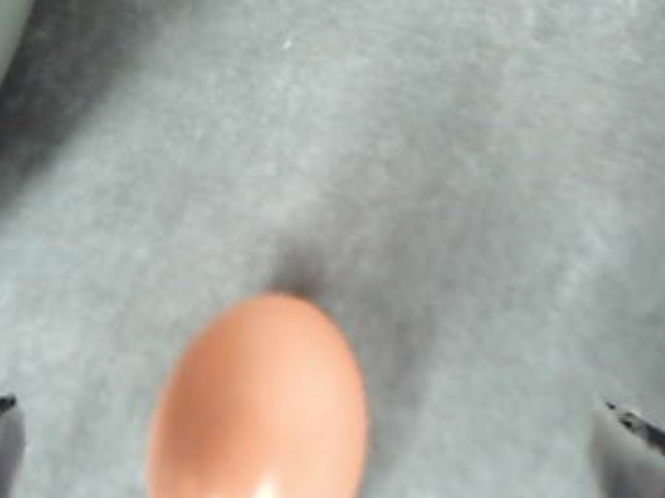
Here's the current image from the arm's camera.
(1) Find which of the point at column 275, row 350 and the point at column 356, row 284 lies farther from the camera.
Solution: the point at column 356, row 284
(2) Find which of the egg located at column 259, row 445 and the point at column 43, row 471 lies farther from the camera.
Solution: the point at column 43, row 471
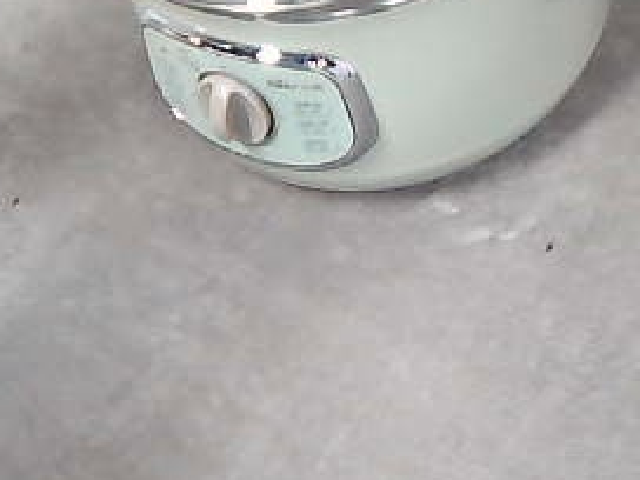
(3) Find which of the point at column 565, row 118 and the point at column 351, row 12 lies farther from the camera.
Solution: the point at column 565, row 118
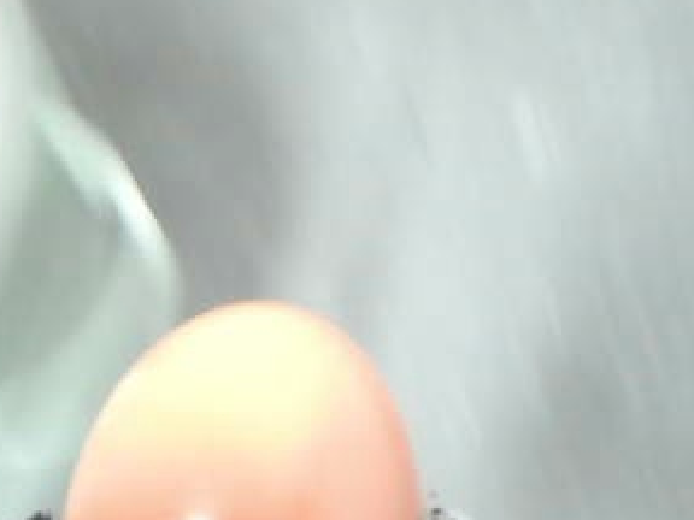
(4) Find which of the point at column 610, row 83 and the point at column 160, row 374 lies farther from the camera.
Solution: the point at column 610, row 83
